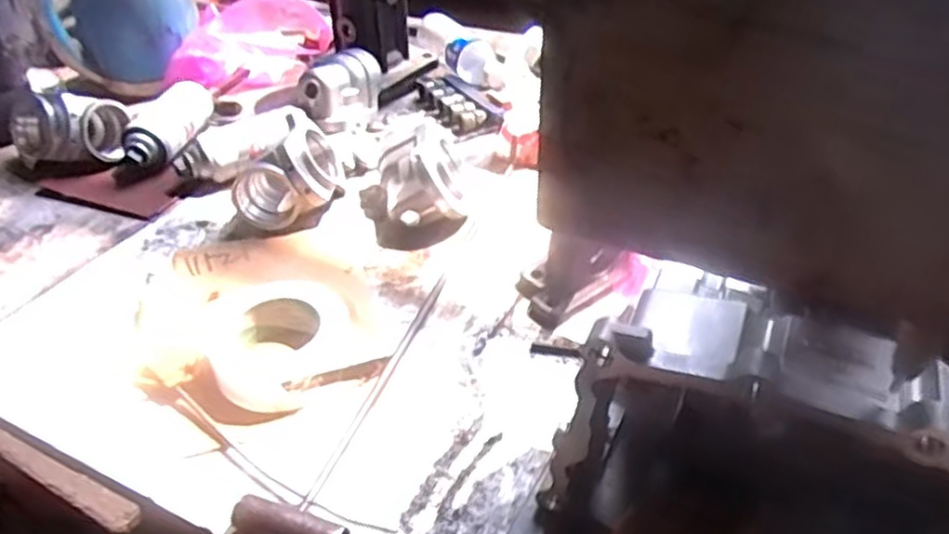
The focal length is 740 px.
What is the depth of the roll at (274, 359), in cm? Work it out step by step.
Edges: (208, 331), (348, 330)
Physical size ≈ 12.5 cm
Size in the image = √((348 - 208)² + (331 - 330)²) = 140 px
Depth = focal length × physical size / size in the image = 740 × 12.5 / 140 = 66.1 cm
